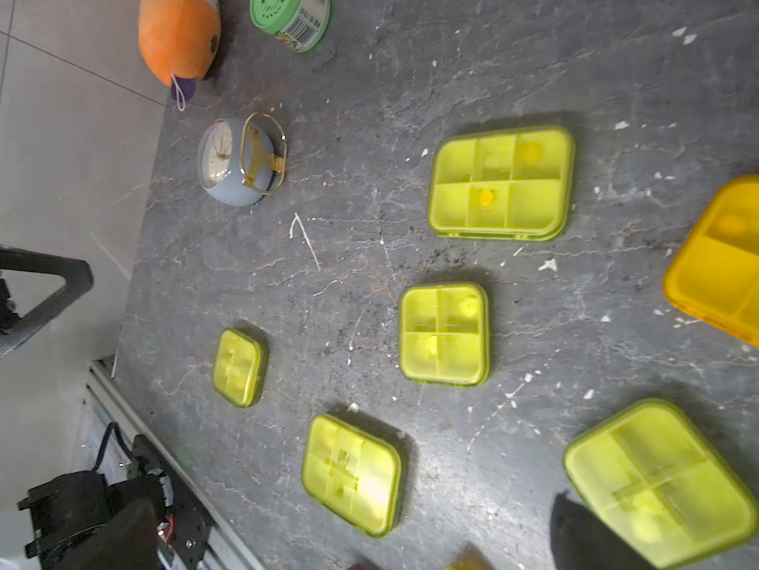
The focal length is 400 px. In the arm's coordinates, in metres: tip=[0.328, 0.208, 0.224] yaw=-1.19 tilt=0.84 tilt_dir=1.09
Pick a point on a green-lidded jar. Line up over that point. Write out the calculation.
Green-lidded jar: at (290, 2)
Spot straight below the gripper: (557, 411)
Error right in the image ≈ -0.200 m
Error up in the image ≈ 0.337 m
Image right, in the arm's axes = (cos(yaw), sin(yaw)) = (cos(-1.19), sin(-1.19)) = (0.372, -0.928)
Image up, in the arm's axes = (-sin(yaw), cos(yaw)) = (0.928, 0.372)
Move = error right × image right + error up × image up = -0.200 × (0.372, -0.928) + 0.337 × (0.928, 0.372) = (0.238, 0.311) m
Goal = tip + move = (0.328, 0.208) + (0.238, 0.311) = (0.566, 0.519) m
Distance to move = √(0.238² + 0.311²) = 0.392 m
Lined up to begin with (within 0.02 m)? 0.392 ≥ 0.02, so no
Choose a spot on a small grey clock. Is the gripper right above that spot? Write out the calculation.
Small grey clock: at (238, 162)
Spot straight below the gripper: (557, 411)
Error right in the image ≈ -0.274 m
Error up in the image ≈ 0.210 m
Image right, in the arm's axes = (cos(yaw), sin(yaw)) = (cos(-1.19), sin(-1.19)) = (0.372, -0.928)
Image up, in the arm's axes = (-sin(yaw), cos(yaw)) = (0.928, 0.372)
Move = error right × image right + error up × image up = -0.274 × (0.372, -0.928) + 0.210 × (0.928, 0.372) = (0.093, 0.332) m
Goal = tip + move = (0.328, 0.208) + (0.093, 0.332) = (0.421, 0.540) m
Distance to move = √(0.093² + 0.332²) = 0.345 m
Lined up (within 0.02 m)? 0.345 ≥ 0.02, so no
